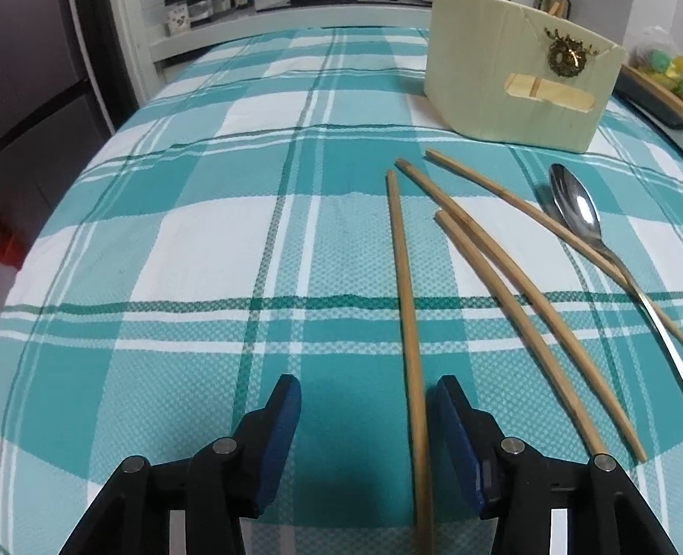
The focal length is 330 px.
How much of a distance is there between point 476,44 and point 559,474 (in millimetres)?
253

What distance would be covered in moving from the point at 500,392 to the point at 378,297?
0.069m

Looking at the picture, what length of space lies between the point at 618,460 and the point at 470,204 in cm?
16.4

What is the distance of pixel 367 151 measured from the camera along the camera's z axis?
0.221 m

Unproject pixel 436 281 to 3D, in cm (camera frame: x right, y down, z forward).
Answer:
(4.5, 0.2, 15.0)

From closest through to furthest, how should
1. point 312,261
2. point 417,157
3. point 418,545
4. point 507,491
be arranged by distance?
point 507,491 < point 418,545 < point 312,261 < point 417,157

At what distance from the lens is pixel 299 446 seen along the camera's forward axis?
0.108m

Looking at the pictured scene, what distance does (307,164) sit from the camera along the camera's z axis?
8.42 inches

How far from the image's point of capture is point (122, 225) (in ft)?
0.632

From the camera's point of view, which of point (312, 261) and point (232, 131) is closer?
point (312, 261)

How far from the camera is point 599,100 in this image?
0.606ft

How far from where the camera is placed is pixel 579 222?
0.161m

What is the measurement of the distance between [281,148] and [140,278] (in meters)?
0.136

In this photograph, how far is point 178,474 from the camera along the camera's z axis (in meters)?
0.068

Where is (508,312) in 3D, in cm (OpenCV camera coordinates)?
(7.8, 1.5, 13.7)

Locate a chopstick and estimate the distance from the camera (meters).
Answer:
[411, 331], 0.134 meters

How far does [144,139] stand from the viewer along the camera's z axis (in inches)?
10.80

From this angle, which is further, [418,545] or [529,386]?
[529,386]
